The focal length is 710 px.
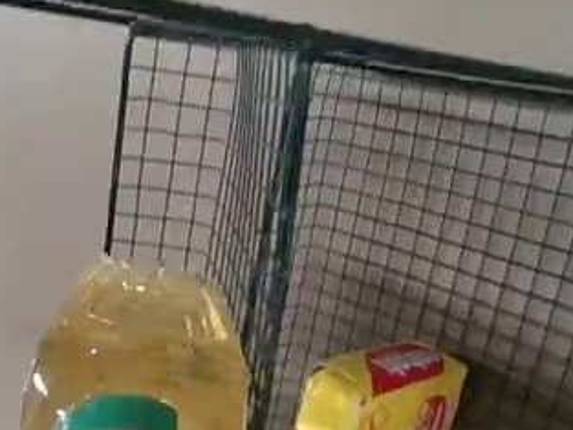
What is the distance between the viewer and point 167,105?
0.52 metres

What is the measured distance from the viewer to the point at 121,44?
54.5cm

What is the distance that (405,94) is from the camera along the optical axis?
1.335ft

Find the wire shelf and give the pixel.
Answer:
(460, 350)

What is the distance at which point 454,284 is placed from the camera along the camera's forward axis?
0.39m

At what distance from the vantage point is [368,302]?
0.42 meters

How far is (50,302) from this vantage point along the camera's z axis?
62.5 cm

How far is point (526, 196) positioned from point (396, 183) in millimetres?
70

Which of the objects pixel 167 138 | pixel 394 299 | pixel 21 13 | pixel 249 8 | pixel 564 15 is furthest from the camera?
pixel 21 13

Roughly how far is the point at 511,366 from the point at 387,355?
0.07 metres

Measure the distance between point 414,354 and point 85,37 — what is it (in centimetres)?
37.4

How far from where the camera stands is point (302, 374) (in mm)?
451

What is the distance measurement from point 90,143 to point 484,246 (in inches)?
13.16

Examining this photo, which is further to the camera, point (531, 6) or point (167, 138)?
point (167, 138)

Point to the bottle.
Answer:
(130, 419)

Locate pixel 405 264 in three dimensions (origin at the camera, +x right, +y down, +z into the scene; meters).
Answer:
(0.065, 0.028, 0.410)

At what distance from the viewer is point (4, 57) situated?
0.65 meters

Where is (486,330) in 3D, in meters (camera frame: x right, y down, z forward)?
(0.101, 0.060, 0.383)

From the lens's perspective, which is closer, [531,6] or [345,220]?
[531,6]
